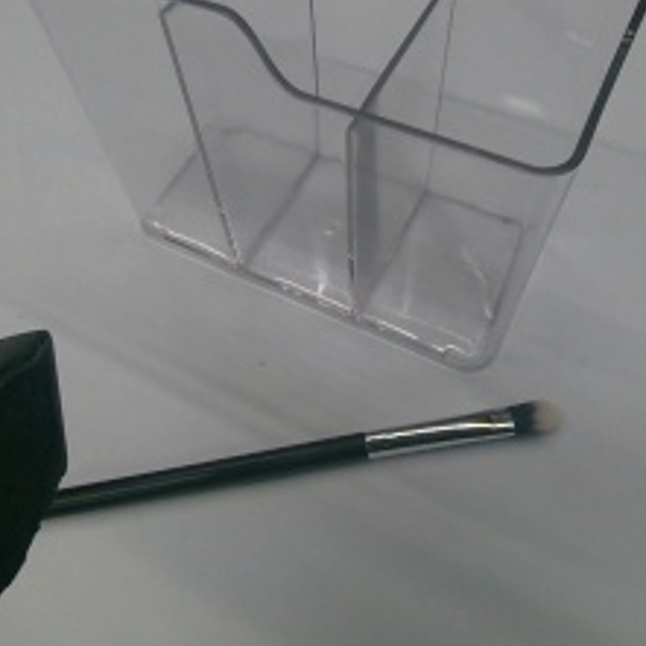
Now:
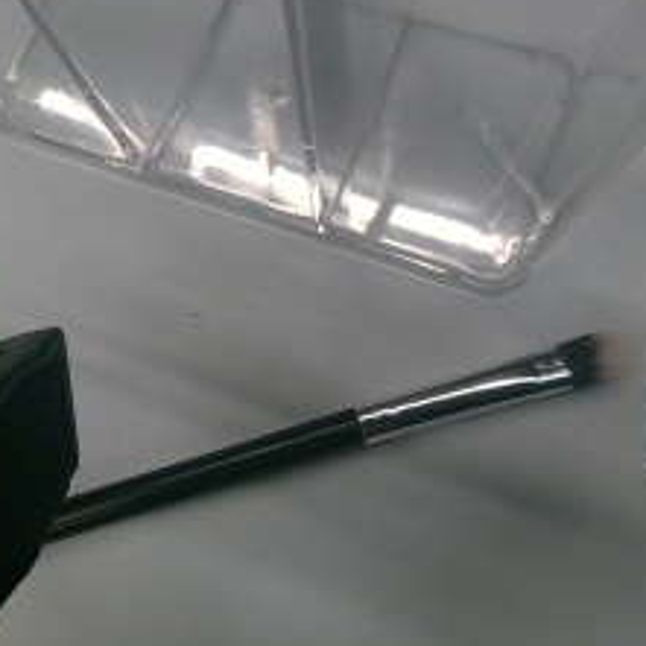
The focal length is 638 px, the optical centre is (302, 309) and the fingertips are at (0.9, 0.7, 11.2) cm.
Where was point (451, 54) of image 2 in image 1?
[452, 215]
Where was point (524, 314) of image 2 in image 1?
[489, 385]
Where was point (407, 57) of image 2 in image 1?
[422, 214]
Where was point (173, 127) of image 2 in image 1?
[261, 242]
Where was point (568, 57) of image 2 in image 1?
[522, 223]
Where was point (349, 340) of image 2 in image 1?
[365, 390]
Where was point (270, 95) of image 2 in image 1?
[327, 228]
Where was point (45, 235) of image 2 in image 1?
[165, 301]
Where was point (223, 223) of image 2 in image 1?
[287, 306]
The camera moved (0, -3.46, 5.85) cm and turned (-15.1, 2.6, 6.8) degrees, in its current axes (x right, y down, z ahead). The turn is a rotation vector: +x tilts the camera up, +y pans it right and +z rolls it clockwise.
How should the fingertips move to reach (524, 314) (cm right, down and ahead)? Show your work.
Same point in image 1: (489, 385)
Lens distortion: small
Corrected for the turn = (489, 385) rotated by (15.1, -2.6, -6.8) degrees = (457, 195)
Shift in y = 195 - 314 = -119 px
Pixels from centre = 195 - 309 = -114 px
Depth = (focal length * move down - pixels from centre * move ahead) / shift = (638 * (-3.46) - (-114) * 5.85) / (-119) = (-2207.48 - (-666.9)) / (-119) = -1540.58 / (-119) = 12.9 cm
Right of the camera = (x - centre x) * depth / focal length = (524 - 302) * 12.9 / 638 = 4.5 cm
Down from the camera = (y - centre y) * depth / focal length = (314 - 309) * 12.9 / 638 = 0.1 cm
Offset = (right, down, depth) - fingertips = (4.5, 0.1, 12.9) - (0.9, 0.7, 11.2) = (3.6, -0.6, 1.7) cm
Between the fingers? no
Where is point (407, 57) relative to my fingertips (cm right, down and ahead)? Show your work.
Same point in image 1: (422, 214)
Lens distortion: small
Corrected for the turn = (422, 214) rotated by (15.1, -2.6, -6.8) degrees = (377, 19)
Shift in y = 19 - 57 = -38 px
Pixels from centre = 19 - 309 = -290 px
Depth = (focal length * move down - pixels from centre * move ahead) / shift = (638 * (-3.46) - (-290) * 5.85) / (-38) = (-2207.48 - (-1696.5)) / (-38) = -510.98 / (-38) = 13.4 cm
Right of the camera = (x - centre x) * depth / focal length = (407 - 302) * 13.4 / 638 = 2.2 cm
Down from the camera = (y - centre y) * depth / focal length = (57 - 309) * 13.4 / 638 = -5.3 cm
Offset = (right, down, depth) - fingertips = (2.2, -5.3, 13.4) - (0.9, 0.7, 11.2) = (1.3, -6.0, 2.2) cm
Between the fingers? no
